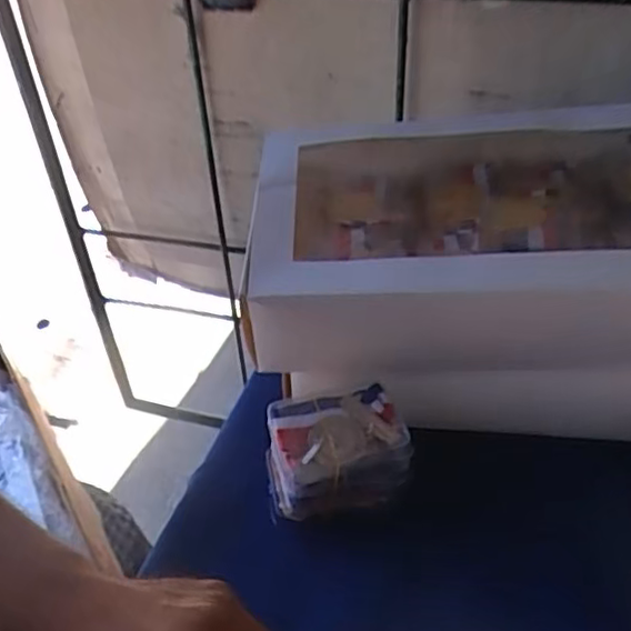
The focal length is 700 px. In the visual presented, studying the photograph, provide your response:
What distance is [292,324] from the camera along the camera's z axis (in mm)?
418

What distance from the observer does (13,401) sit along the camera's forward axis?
2.705 ft

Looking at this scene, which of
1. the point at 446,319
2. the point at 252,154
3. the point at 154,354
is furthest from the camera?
the point at 154,354

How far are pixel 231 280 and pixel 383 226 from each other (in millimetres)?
503

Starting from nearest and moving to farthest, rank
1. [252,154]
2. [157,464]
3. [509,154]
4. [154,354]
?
[509,154] → [252,154] → [157,464] → [154,354]

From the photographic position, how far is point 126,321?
1.971 metres

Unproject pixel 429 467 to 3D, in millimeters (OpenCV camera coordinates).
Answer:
(78, 104, 480)

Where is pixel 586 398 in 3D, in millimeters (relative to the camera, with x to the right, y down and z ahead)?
(173, 53, 451)

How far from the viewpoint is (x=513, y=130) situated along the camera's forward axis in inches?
18.53

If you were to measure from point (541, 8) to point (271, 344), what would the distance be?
38.1cm

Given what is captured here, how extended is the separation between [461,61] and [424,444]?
0.358 m

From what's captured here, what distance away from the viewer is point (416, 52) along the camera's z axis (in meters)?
0.646

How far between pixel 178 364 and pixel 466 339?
1.630 metres

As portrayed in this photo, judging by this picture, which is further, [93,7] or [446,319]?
[93,7]

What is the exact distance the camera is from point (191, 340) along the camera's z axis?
6.219ft

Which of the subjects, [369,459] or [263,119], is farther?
[263,119]

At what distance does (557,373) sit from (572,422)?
4.9 cm

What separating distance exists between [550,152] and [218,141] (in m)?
0.426

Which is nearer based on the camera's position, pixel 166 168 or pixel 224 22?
pixel 224 22

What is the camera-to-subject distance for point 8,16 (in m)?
0.733

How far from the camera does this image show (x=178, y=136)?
0.807 m

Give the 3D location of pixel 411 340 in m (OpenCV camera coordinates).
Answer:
(0.058, 0.015, 0.424)

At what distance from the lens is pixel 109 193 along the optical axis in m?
0.895
